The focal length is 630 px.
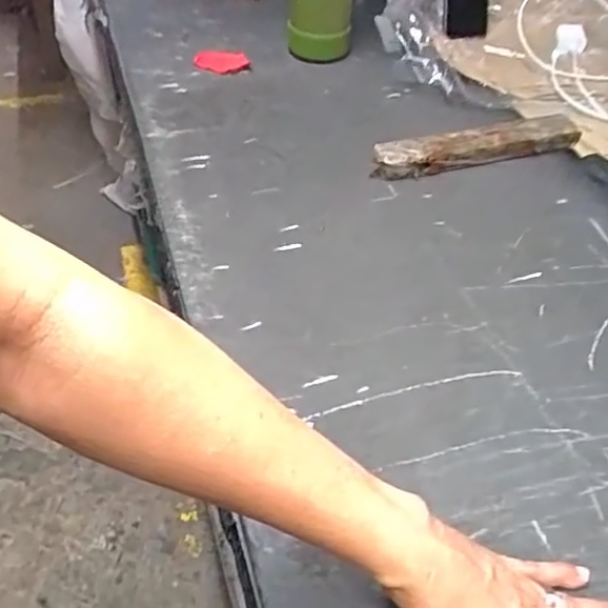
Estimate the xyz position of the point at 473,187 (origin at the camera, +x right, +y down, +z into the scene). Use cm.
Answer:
(20.6, -14.1, 77.0)

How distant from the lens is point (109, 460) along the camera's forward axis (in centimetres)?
30.4

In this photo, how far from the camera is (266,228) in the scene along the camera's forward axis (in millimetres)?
680

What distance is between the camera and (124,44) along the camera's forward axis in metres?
1.03

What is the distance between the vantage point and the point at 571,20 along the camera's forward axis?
1075 mm

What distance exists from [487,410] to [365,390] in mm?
103

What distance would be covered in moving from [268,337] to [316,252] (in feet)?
0.41

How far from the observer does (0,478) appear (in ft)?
4.56

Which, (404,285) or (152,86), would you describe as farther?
(152,86)

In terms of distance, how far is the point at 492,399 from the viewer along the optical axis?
0.54m

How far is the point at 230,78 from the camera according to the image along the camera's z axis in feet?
3.00

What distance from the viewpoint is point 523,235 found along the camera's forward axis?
0.71 meters

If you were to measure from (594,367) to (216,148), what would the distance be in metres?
0.50

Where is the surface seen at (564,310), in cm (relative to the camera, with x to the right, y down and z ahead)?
(25.6, 0.7, 62.5)

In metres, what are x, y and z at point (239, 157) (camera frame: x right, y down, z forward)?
(-0.079, -0.180, 0.777)

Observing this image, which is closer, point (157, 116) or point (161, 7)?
point (157, 116)

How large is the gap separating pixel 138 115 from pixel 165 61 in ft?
0.44

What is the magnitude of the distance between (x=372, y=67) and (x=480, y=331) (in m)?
0.52

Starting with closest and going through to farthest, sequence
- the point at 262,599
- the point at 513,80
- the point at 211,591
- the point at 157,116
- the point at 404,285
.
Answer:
1. the point at 262,599
2. the point at 404,285
3. the point at 157,116
4. the point at 513,80
5. the point at 211,591

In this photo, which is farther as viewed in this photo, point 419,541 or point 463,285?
point 463,285

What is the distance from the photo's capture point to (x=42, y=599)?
124.5cm

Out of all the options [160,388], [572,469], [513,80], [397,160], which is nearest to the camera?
[160,388]

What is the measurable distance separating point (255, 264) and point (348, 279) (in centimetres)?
9.6
